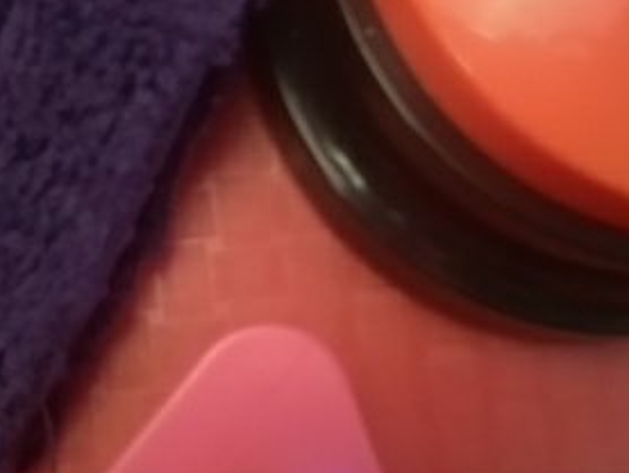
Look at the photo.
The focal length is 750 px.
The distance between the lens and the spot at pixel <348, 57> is 3.1 inches.
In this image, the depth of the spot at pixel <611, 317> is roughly 3.6 inches.
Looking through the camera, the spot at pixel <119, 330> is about 3.6 inches away.
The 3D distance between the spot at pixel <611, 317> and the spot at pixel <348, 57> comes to 1.8 inches.
